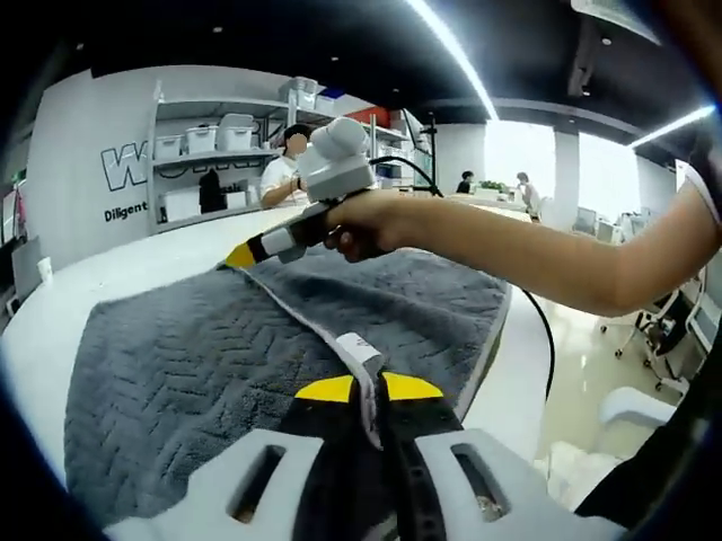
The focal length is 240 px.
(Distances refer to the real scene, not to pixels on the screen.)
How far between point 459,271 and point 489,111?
5228 mm

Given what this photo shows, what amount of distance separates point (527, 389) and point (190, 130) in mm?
2645

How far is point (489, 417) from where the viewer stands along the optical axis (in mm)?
103

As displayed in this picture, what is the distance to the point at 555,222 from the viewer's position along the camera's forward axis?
393.1cm

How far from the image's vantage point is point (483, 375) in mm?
131

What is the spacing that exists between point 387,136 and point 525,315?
187.46 inches

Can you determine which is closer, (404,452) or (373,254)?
(404,452)

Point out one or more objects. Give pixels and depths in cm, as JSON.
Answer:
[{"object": "towel", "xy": [203, 361], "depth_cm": 13.2}, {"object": "label", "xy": [359, 347], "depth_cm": 14.1}]

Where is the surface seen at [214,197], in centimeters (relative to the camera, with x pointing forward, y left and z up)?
(222.6, 169.8, 81.5)

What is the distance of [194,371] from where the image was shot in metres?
0.121

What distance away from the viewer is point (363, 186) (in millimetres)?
216

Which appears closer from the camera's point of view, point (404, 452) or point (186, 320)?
point (404, 452)

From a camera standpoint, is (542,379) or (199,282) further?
(199,282)

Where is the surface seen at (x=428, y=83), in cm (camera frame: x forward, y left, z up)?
(335.1, -117.7, 348.0)

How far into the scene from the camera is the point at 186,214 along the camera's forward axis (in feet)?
6.274

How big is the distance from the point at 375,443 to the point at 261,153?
267.2 centimetres

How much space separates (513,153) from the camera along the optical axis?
13.641ft

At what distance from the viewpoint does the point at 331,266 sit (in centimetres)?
31.7
